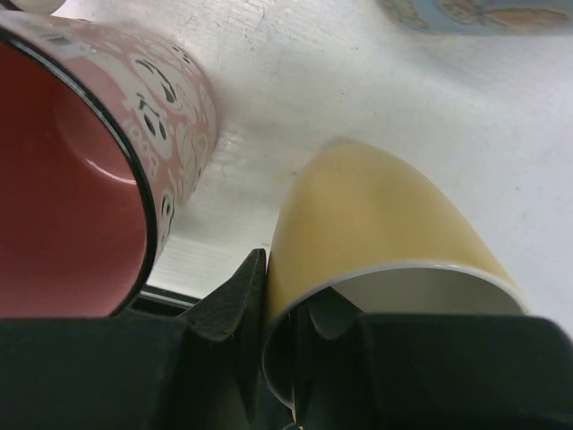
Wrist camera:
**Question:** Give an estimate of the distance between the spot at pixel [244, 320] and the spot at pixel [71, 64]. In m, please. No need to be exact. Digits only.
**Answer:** 0.07

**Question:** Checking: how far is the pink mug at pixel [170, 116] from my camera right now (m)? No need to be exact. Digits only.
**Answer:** 0.11

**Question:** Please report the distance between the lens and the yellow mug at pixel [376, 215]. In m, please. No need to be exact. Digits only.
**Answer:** 0.10

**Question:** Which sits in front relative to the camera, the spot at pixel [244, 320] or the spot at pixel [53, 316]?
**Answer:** spot at pixel [244, 320]

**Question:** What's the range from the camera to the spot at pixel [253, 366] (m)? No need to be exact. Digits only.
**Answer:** 0.09

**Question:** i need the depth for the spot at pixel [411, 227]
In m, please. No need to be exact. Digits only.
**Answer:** 0.10

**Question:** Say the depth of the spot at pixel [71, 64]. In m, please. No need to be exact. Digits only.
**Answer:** 0.07

